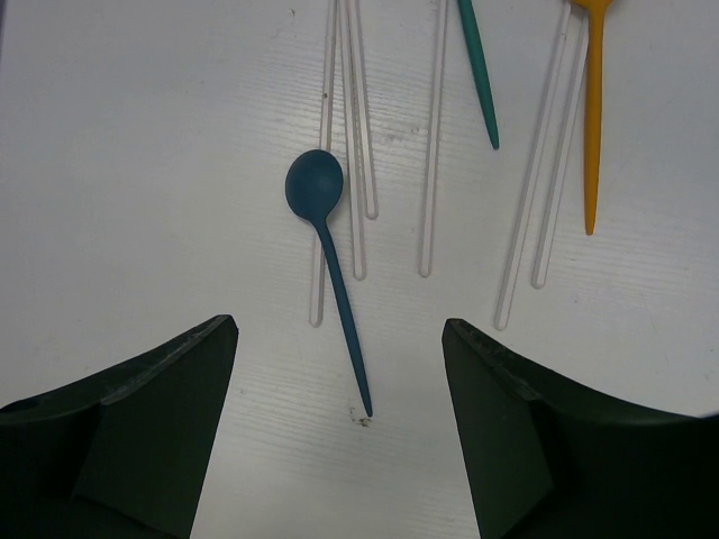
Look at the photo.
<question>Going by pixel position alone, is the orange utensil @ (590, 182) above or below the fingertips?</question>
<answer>Above</answer>
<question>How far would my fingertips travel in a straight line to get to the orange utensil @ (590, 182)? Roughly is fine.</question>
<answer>8 inches</answer>
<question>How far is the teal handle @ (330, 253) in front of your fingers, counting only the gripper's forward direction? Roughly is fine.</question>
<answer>4 inches</answer>
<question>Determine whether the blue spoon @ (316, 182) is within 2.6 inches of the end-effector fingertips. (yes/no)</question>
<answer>No</answer>
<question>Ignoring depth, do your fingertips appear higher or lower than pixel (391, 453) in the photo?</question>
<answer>Higher</answer>
